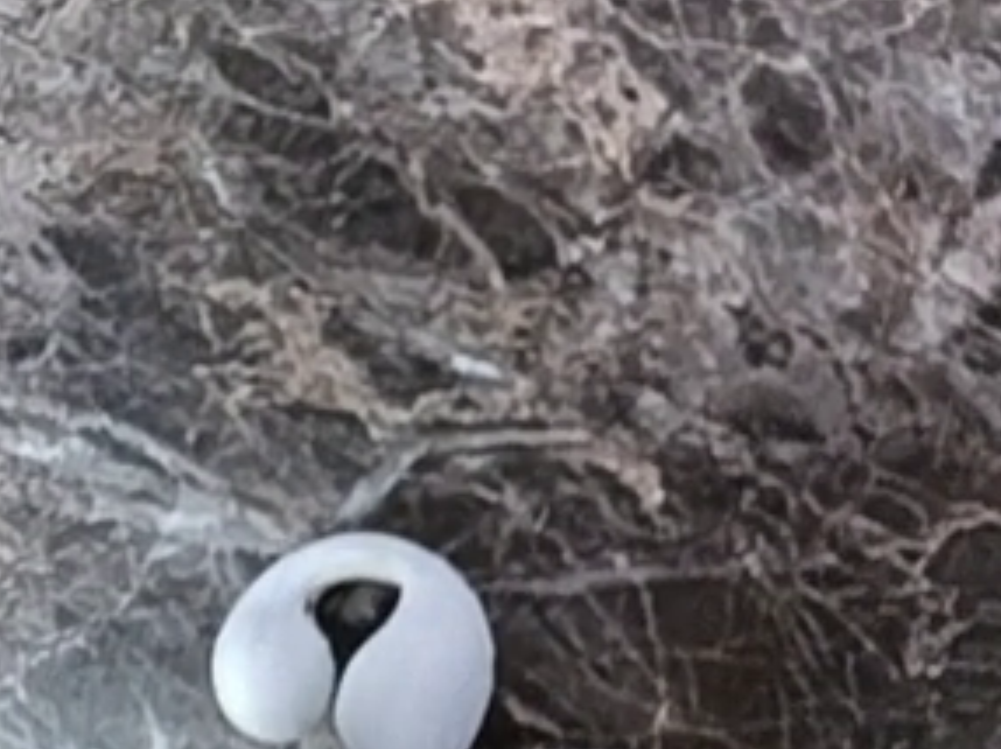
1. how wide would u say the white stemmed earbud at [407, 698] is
1.8 cm
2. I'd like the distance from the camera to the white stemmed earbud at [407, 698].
10.2 cm
